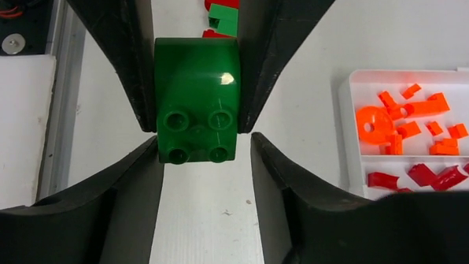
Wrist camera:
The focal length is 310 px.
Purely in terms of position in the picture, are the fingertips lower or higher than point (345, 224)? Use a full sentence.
The fingertips are higher in the picture.
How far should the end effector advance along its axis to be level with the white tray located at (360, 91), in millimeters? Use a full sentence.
The approach depth from the fingertips to the white tray located at (360, 91) is about 179 millimeters.
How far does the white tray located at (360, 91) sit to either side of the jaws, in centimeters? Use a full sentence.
The side-to-side move that centers the gripper on the white tray located at (360, 91) is 18.6 centimeters right.
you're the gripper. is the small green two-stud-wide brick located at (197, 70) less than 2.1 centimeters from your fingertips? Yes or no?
no
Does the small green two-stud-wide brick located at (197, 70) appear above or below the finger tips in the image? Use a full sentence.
The small green two-stud-wide brick located at (197, 70) appears above the finger tips in the image.
